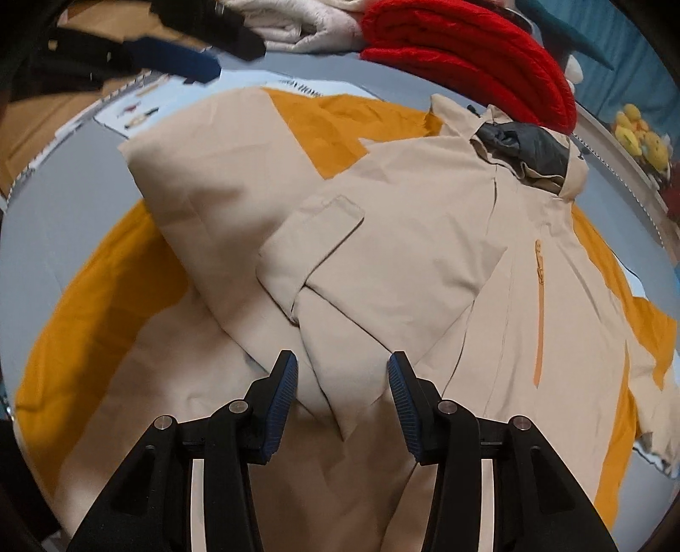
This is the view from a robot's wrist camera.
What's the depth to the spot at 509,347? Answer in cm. 16.0cm.
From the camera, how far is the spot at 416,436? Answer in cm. Depth: 7.0cm.
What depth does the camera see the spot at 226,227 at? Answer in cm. About 16.7cm from the camera.
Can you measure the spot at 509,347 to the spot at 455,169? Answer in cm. It's about 19.4cm.
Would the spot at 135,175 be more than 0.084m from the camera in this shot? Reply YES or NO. YES
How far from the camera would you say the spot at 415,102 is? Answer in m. Looks like 0.369m.
